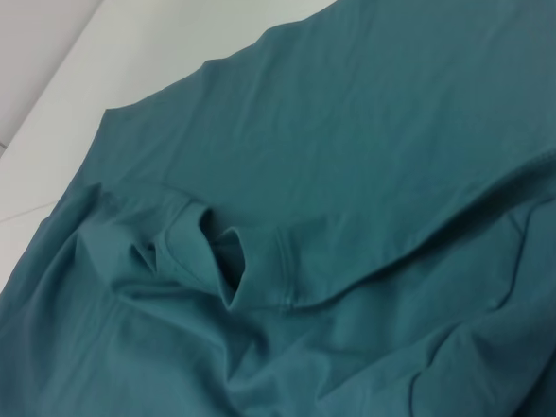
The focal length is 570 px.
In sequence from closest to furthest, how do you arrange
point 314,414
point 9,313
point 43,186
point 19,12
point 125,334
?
1. point 314,414
2. point 125,334
3. point 9,313
4. point 43,186
5. point 19,12

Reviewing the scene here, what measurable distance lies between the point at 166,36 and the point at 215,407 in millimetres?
582

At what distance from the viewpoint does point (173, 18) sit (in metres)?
0.81

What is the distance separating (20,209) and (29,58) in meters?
0.41

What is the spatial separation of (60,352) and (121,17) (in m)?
0.70

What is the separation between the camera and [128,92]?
0.74 m

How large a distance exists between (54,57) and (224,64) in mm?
584

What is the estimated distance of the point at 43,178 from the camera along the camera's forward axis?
742 mm

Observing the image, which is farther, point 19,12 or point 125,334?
point 19,12

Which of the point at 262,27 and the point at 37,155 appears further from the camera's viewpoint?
the point at 37,155

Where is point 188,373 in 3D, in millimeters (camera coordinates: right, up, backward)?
(-55, -102, -354)

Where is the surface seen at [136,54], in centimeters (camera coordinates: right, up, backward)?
(-19.9, 21.7, -81.9)

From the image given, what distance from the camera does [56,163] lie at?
2.449 ft

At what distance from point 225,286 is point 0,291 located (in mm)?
338

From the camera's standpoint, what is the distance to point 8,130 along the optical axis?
0.98m

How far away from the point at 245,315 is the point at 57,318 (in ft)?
0.73

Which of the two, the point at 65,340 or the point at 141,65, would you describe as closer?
the point at 65,340

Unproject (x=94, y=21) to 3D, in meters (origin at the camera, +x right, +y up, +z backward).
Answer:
(-0.351, 0.358, -1.114)

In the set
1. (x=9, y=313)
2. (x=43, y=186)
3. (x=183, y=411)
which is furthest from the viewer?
(x=43, y=186)

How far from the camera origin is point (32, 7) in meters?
1.03

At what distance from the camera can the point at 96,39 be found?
1.02 m

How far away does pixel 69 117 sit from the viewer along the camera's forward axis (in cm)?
83.4

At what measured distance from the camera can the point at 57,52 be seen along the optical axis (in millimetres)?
1058
